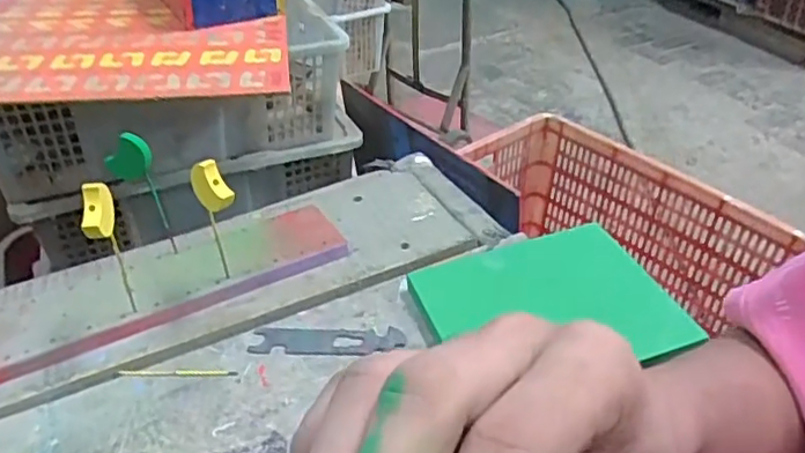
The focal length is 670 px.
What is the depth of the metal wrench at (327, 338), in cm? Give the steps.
Opposite edges: (249, 345), (407, 343)
Physical span parallel to the image plane ≈ 14.0 cm
Apparent span = √((407 - 249)² + (345 - 343)²) = 158 px
Depth = focal length × physical span / apparent span = 670 × 14.0 / 158 = 59.4 cm
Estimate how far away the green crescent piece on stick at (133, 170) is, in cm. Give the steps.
Opposite edges: (103, 160), (169, 226)
Physical span parallel to the image plane ≈ 9.1 cm
Apparent span = √((169 - 103)² + (226 - 160)²) = 93 px
Depth = focal length × physical span / apparent span = 670 × 9.1 / 93 = 65.6 cm
